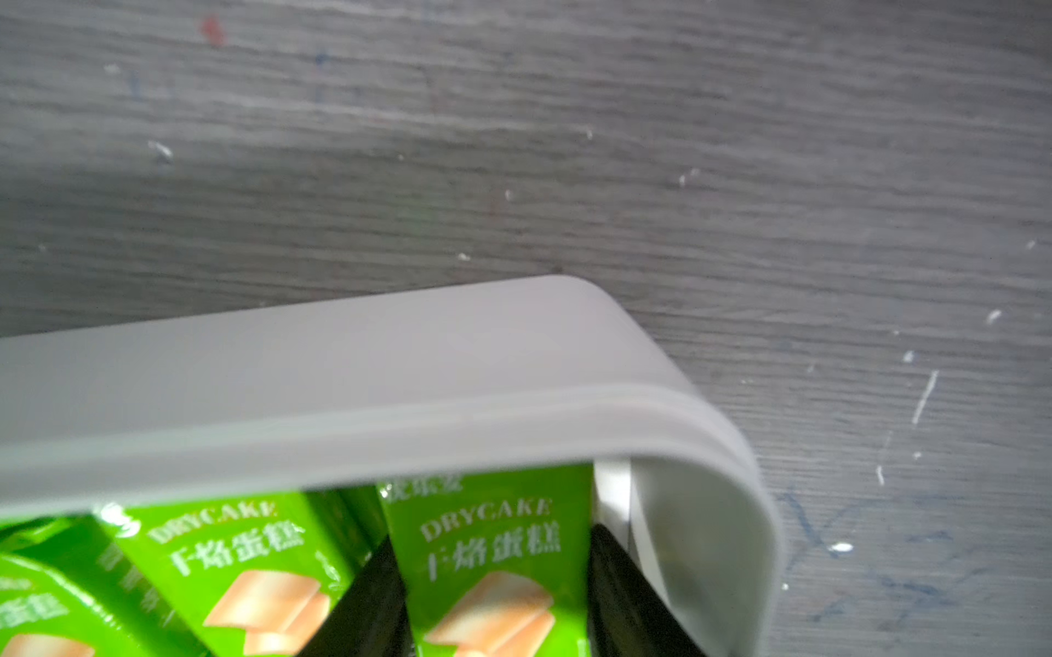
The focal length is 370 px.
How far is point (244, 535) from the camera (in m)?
0.073
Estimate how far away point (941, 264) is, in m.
0.091
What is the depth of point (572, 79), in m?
0.076
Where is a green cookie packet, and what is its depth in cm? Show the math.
Position in the image: (487, 578)
Edge pixels: (402, 573), (587, 560)
Span in the image = √((587 − 402)² + (573 − 560)²) = 185 px
Real span ≈ 3.7 cm
Depth = focal length × real span / span in the image = 370 × 3.7 / 185 = 7.4 cm
